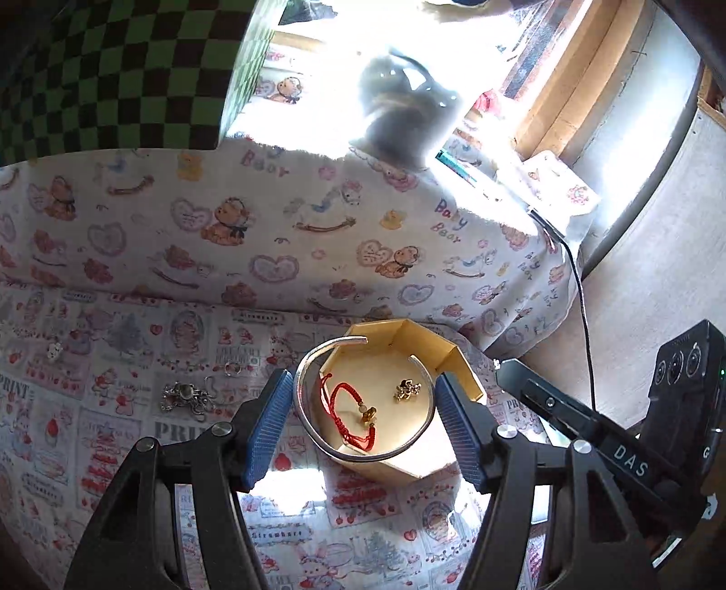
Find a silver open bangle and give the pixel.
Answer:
[311, 356]

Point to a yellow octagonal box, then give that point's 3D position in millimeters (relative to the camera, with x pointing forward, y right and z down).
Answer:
(458, 359), at (219, 81, 47)

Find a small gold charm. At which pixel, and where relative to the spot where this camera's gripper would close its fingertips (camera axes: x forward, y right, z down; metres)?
[406,390], offset (0.085, 0.037, 0.036)

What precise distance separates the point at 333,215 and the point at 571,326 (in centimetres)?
32.7

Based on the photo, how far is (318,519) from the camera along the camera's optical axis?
13.6 centimetres

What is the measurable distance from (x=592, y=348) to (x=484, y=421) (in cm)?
30.6

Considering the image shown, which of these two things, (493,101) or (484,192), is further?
(493,101)

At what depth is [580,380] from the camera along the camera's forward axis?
267mm

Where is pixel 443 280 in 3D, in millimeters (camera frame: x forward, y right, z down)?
(246, 75, -21)

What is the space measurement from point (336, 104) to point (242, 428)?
9.29 inches

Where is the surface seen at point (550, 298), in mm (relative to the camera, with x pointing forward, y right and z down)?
(322, 263, -6)

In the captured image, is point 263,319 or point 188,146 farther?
point 263,319

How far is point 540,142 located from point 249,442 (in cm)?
45.7

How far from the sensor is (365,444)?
0.574 feet

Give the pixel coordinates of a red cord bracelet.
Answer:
[344, 409]

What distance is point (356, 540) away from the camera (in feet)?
0.44

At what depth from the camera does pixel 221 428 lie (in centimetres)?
7.2

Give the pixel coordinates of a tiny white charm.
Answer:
[55,351]

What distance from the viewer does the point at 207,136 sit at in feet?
0.30

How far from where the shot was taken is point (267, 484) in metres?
0.14

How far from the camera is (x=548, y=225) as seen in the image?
221 millimetres

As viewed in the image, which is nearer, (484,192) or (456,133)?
(484,192)

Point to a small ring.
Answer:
(233, 368)
